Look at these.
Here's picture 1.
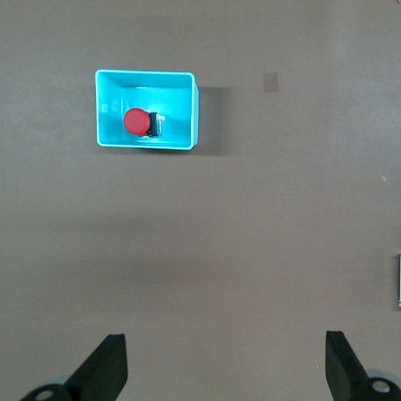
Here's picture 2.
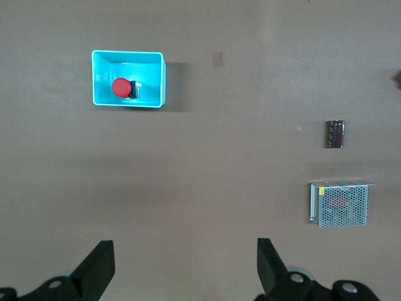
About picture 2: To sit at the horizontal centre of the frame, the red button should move right.
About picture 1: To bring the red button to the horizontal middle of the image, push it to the right.
